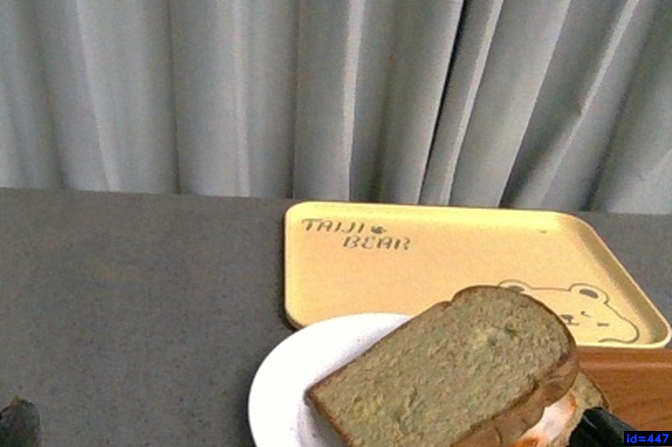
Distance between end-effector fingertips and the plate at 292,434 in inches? 12.3 inches
